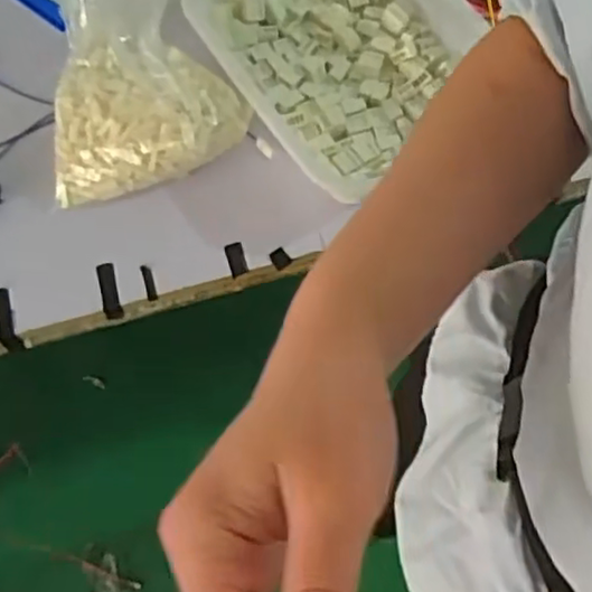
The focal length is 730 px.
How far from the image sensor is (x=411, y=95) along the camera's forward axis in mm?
723

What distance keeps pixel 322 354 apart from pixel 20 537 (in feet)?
3.892

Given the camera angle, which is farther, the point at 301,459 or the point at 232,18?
the point at 232,18

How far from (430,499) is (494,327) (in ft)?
0.317

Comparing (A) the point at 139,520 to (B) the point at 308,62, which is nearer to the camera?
(B) the point at 308,62

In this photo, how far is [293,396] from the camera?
0.224 m

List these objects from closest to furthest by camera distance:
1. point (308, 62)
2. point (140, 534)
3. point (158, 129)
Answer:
point (158, 129)
point (308, 62)
point (140, 534)

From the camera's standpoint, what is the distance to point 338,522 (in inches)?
8.13

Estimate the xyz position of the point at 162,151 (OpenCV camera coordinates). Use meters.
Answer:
(-0.122, -0.133, 0.660)

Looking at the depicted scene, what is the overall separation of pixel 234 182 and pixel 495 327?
39.5cm

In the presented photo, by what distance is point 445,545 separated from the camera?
369mm

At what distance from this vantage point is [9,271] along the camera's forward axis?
0.681 metres

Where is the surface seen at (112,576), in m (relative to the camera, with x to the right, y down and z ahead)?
(-0.316, 0.482, 1.275)

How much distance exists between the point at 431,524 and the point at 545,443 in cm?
12.6

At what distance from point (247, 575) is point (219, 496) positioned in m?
0.023

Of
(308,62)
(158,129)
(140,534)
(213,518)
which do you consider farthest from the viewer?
(140,534)

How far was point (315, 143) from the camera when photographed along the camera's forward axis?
27.77 inches

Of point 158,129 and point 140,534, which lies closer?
point 158,129

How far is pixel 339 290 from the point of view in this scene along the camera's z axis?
25.8 cm

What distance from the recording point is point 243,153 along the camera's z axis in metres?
0.732

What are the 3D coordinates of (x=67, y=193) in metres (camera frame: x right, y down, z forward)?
(-0.219, -0.099, 0.691)

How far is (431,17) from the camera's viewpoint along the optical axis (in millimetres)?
742

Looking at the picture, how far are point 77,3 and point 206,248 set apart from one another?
0.886 ft
